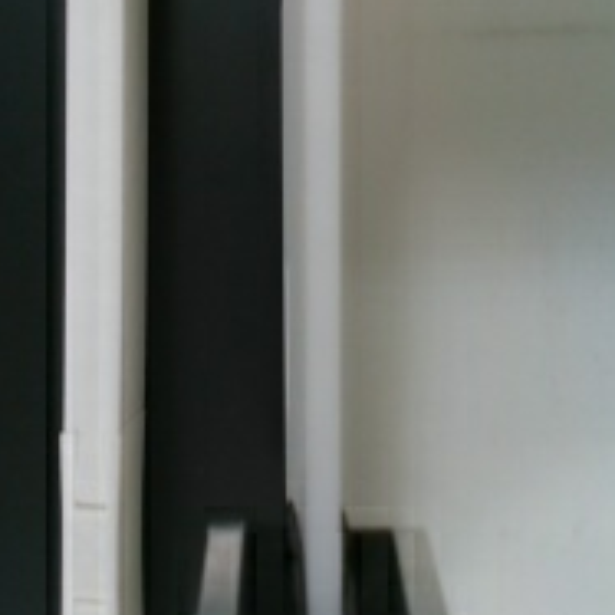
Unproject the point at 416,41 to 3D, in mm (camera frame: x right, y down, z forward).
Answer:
(32, -45, 155)

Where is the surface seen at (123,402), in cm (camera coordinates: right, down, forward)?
(-7.0, 2.0, 19.6)

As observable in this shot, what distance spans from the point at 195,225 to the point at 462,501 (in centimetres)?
12.2

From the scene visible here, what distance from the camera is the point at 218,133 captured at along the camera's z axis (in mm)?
216

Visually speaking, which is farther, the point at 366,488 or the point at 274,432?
the point at 274,432

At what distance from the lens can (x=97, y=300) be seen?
189mm

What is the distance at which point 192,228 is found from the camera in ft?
0.712

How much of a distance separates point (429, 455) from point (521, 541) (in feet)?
0.104

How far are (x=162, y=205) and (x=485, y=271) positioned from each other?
130 millimetres

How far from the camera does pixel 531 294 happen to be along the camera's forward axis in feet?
0.521

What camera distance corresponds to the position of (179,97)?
0.705ft

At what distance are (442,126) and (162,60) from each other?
0.392ft

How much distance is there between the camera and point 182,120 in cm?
21.5

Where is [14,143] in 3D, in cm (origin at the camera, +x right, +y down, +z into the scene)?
(-12.3, -3.9, 21.5)

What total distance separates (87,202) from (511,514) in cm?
15.5

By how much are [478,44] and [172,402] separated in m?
0.142

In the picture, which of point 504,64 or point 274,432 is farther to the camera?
point 274,432

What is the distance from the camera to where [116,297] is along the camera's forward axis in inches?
7.43

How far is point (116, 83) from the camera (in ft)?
0.606

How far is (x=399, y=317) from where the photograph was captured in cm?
15.7

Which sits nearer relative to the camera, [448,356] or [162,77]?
[448,356]
